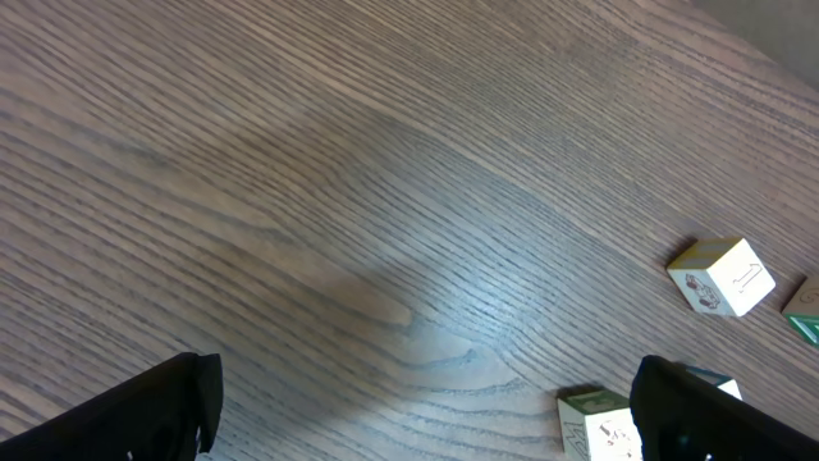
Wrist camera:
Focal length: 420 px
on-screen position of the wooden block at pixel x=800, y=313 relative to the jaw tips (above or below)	above
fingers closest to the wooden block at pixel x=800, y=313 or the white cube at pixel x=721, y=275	white cube
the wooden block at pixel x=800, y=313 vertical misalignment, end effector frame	down by 76 mm
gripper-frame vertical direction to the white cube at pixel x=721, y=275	down
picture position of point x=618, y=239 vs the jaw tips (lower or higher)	higher
